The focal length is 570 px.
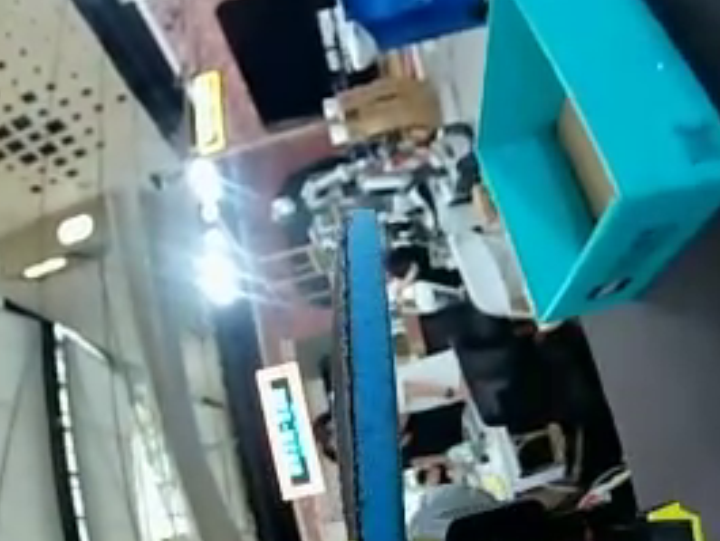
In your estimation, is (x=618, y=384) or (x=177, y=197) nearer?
(x=618, y=384)

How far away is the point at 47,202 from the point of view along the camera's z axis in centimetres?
623.2

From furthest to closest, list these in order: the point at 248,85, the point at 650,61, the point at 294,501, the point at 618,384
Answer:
the point at 294,501 > the point at 248,85 > the point at 618,384 > the point at 650,61

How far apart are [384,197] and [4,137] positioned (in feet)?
15.006

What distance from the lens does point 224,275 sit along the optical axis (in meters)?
7.346

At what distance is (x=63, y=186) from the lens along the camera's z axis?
6.283 meters

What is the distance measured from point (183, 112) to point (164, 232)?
1.512m

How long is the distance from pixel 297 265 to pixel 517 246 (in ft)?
21.671

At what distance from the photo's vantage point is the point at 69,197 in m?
6.352

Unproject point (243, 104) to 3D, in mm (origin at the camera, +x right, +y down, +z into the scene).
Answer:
(-1399, -1997, 6569)

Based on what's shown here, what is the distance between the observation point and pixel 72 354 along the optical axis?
6.246m

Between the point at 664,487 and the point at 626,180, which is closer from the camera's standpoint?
the point at 626,180

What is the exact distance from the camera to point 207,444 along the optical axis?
23.663ft

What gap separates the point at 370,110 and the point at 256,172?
197.8cm

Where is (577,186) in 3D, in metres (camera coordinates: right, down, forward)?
(0.326, -0.133, 0.818)

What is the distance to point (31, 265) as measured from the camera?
6192mm

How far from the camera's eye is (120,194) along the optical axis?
21.741 feet

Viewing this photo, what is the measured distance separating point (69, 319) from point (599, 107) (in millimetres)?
7125

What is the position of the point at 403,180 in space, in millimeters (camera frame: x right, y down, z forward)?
(348, -733, 4616)

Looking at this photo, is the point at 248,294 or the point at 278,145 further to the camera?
the point at 248,294

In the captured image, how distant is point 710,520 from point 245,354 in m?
7.349

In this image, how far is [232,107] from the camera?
21.747 feet

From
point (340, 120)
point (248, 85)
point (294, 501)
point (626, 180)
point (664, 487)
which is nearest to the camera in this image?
point (626, 180)
